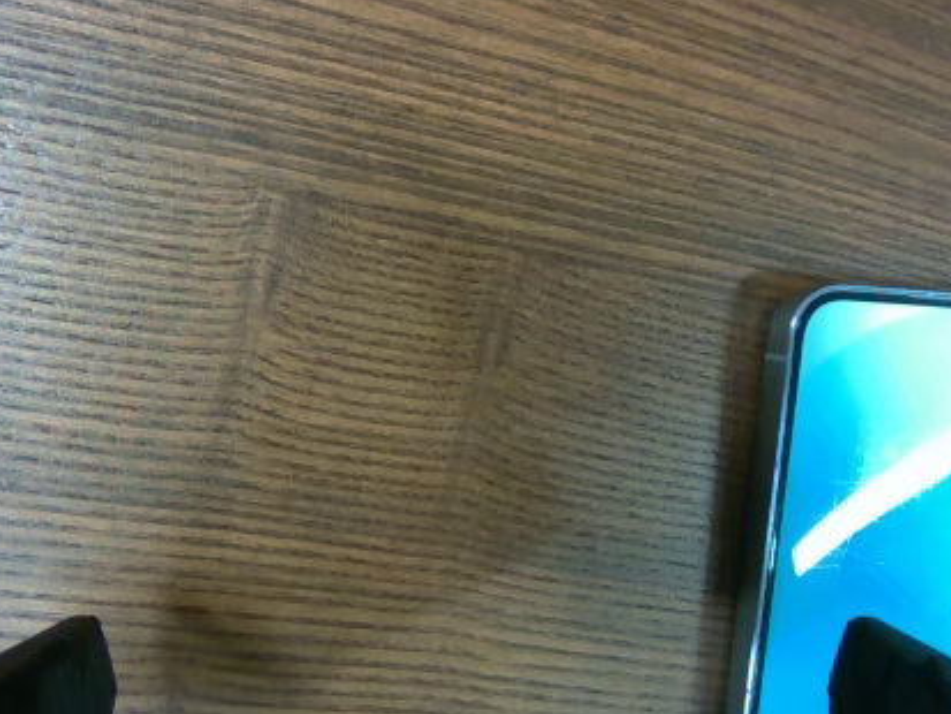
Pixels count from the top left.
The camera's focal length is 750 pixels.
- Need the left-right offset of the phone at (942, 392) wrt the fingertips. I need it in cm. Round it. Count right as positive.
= 8
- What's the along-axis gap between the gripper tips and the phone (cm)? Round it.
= 5
